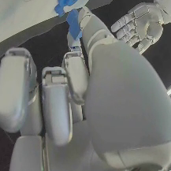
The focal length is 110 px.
I need to know: is the spot at <21, 7> over 9.5 inches from the camera? Write 1 for yes and 0 for no.
0
What depth does the camera see the spot at <30, 30> at, in inches? Leave out the unit.
9
In this picture, how far from the camera is the spot at <42, 5>, in inches? Leave out the unit.
7
